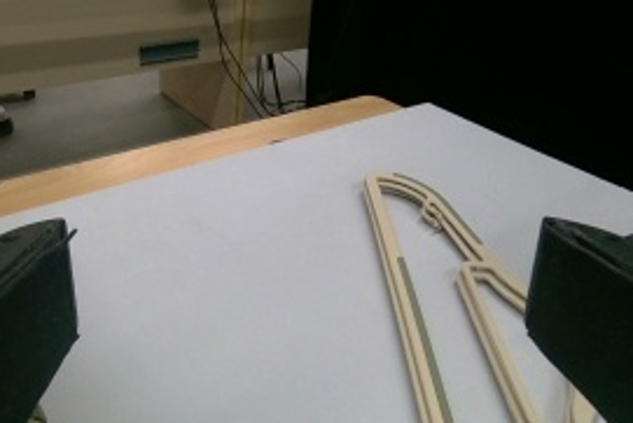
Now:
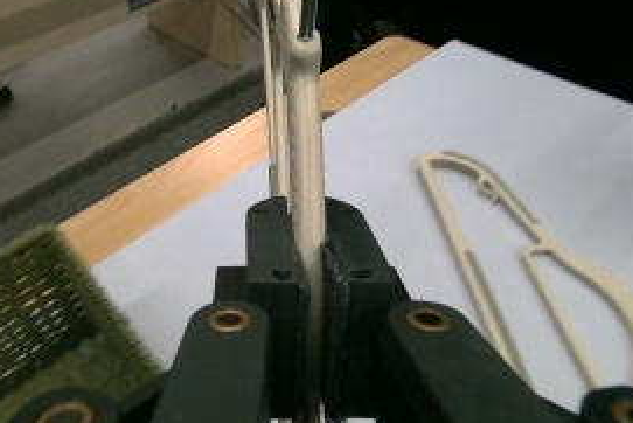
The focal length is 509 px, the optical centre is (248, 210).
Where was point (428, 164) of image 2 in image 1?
[374, 182]
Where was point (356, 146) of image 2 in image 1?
[306, 165]
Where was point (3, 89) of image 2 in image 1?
[5, 121]
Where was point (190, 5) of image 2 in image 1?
[201, 78]
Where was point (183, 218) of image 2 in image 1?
[105, 195]
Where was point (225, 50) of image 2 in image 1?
[226, 123]
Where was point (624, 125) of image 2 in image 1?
[584, 191]
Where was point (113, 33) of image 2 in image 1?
[125, 94]
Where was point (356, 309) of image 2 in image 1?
on the gripper
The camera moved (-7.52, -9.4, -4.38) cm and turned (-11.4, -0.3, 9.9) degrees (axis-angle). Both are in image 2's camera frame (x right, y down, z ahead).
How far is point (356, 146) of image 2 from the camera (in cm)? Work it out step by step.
In image 1: (306, 165)
Lens distortion: small
Corrected for the turn = (306, 165) rotated by (11.4, 0.3, -9.9) degrees = (293, 50)
Shift in y = 50 − 146 = -96 px
Pixels from centre = 50 − 210 = -160 px
Depth = (focal length × move down − pixels from centre × move ahead) ÷ shift = (509 × (-9.4) − (-160) × (-4.38)) ÷ (-96) = (-4784.6 − 700.8) ÷ (-96) = -5485.4 ÷ (-96) = 57.1 cm
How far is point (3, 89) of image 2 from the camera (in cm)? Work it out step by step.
In image 1: (5, 121)
Lens distortion: small
Corrected for the turn = (5, 121) rotated by (11.4, 0.3, -9.9) degrees = (-25, 59)
Shift in y = 59 − 89 = -30 px
Pixels from centre = 59 − 210 = -151 px
Depth = (focal length × move down − pixels from centre × move ahead) ÷ shift = (509 × (-9.4) − (-151) × (-4.38)) ÷ (-30) = (-4784.6 − 661.38) ÷ (-30) = -5445.98 ÷ (-30) = 181.5 cm
